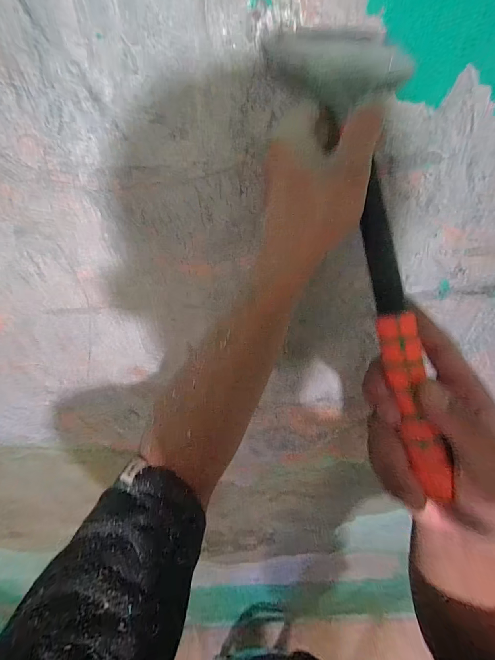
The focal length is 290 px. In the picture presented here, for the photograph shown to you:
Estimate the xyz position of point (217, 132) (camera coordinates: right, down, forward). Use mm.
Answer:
(-25, -168, 227)

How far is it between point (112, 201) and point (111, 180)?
0.020 metres

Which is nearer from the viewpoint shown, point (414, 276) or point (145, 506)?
point (145, 506)

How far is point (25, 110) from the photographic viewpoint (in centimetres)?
21.2

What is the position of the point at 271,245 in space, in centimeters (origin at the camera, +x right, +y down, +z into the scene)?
(2.5, -9.0, 29.2)

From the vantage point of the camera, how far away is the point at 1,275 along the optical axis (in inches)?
12.23

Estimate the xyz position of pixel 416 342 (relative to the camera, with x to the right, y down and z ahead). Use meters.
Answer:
(0.110, 0.006, 0.192)

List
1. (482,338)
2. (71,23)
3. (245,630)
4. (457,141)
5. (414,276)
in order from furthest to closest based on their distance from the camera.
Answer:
(245,630) → (482,338) → (414,276) → (457,141) → (71,23)

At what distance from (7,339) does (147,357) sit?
172 mm

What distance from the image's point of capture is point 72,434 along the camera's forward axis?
0.518 m

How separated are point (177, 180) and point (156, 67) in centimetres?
8.1

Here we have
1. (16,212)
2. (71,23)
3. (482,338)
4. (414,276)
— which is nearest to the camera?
(71,23)

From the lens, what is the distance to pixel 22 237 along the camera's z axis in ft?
0.924

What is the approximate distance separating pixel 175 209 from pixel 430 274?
0.949 ft

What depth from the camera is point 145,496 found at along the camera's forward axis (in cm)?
25.0

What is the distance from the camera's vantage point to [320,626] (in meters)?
1.603

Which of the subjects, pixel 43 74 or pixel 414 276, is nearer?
pixel 43 74

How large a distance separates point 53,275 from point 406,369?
0.349 meters

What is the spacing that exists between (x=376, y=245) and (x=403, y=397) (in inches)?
3.94

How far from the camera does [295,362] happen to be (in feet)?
1.404

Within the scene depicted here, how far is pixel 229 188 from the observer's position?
0.845 ft

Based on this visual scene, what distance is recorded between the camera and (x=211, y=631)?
5.287 ft

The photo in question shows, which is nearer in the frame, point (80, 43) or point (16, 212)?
point (80, 43)
